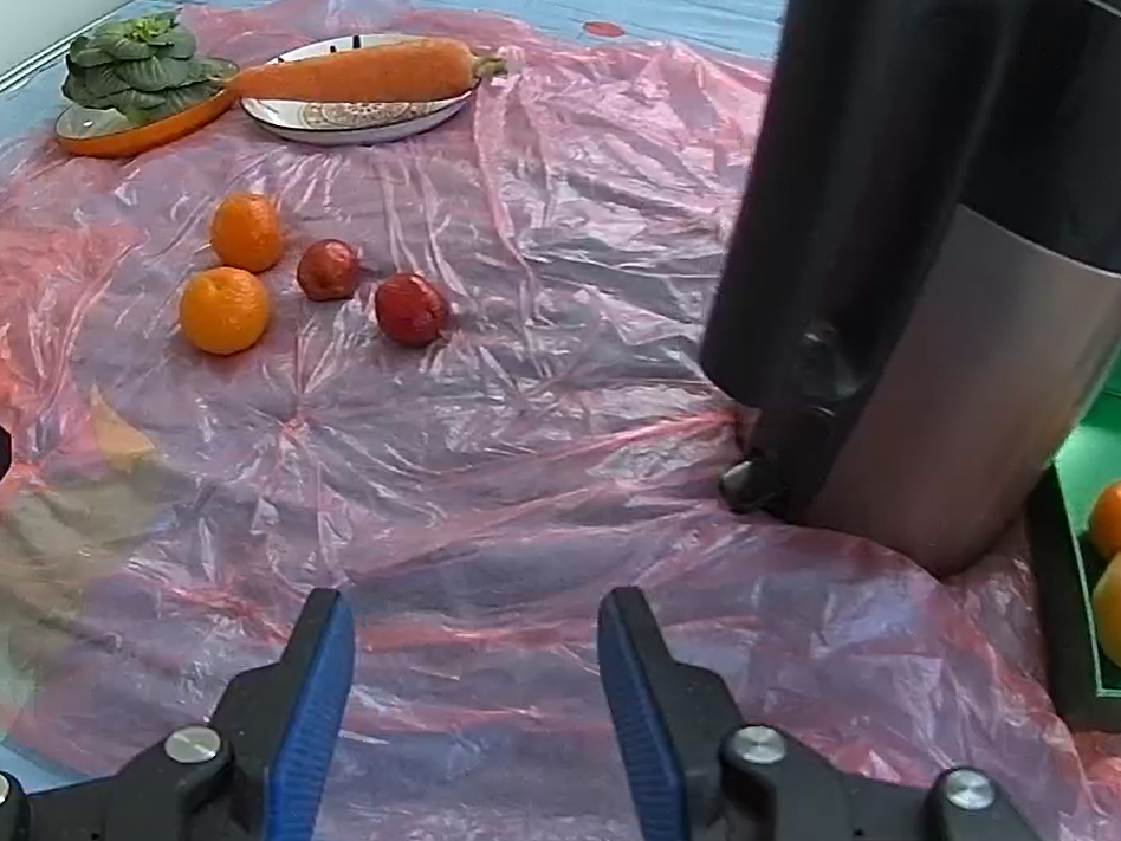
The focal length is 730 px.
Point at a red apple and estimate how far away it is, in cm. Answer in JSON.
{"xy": [407, 304], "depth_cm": 33.0}
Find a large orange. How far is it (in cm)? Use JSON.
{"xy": [222, 304], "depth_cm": 33.3}
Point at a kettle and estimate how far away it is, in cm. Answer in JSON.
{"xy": [991, 112], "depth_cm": 13.9}
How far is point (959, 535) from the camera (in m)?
0.23
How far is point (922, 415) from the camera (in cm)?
20.8
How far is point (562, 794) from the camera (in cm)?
20.4
